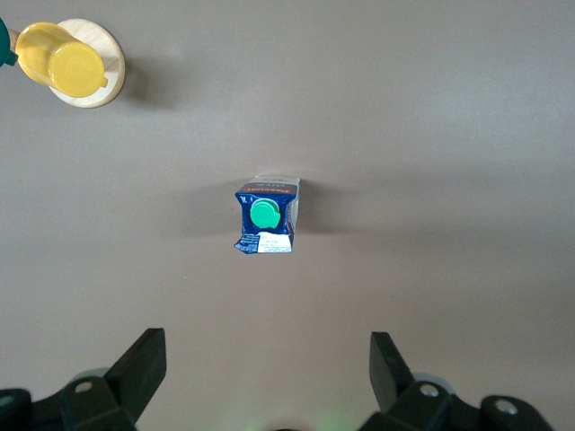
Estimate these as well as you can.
[INFO] axial distance tip to the green cap seen at (264,213): 23.6 cm
[INFO] alignment offset from the gripper's centerline to the green cap seen at (264,213): left by 1.9 cm, up by 4.9 cm
